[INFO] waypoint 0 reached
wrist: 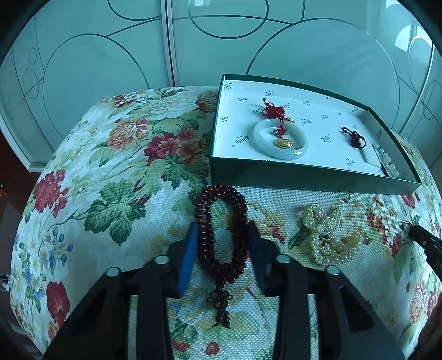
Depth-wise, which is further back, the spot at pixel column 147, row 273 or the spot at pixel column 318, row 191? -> the spot at pixel column 318, row 191
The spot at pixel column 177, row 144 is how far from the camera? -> 0.187 m
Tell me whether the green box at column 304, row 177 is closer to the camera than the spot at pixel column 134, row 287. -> no
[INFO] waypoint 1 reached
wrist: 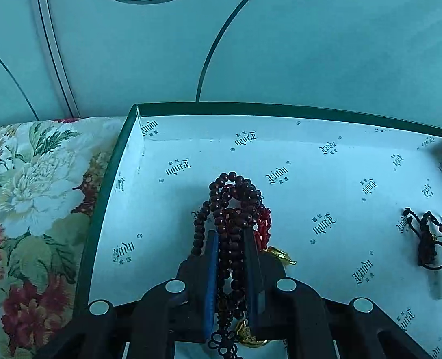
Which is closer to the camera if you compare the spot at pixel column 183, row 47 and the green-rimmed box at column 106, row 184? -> the green-rimmed box at column 106, row 184
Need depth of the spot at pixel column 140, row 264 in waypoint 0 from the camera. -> 0.110 m
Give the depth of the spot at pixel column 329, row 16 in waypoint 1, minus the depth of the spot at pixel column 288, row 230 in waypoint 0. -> 0.043 m
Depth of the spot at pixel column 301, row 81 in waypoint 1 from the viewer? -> 0.228 m
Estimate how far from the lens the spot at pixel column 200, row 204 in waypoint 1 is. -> 0.159 m
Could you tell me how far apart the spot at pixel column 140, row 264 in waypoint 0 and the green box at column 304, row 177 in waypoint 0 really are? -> 0.153 m
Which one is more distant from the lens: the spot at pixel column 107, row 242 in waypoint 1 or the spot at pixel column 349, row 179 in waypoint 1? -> the spot at pixel column 349, row 179 in waypoint 1
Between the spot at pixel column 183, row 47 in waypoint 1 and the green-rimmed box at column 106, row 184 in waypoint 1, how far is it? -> 0.148 m
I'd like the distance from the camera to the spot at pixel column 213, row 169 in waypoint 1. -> 0.178 m
